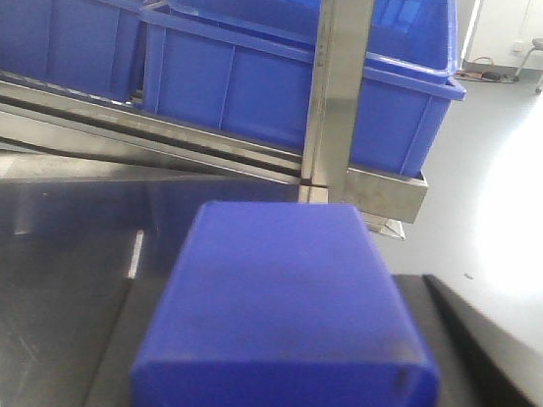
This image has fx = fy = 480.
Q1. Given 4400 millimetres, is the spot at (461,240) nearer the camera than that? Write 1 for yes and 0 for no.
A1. 1

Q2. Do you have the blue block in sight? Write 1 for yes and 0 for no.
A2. 1

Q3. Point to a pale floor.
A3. (523,203)

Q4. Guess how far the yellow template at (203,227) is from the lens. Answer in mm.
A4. I don't see any yellow template in this image.

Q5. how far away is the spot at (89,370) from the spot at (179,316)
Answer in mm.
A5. 18 millimetres.

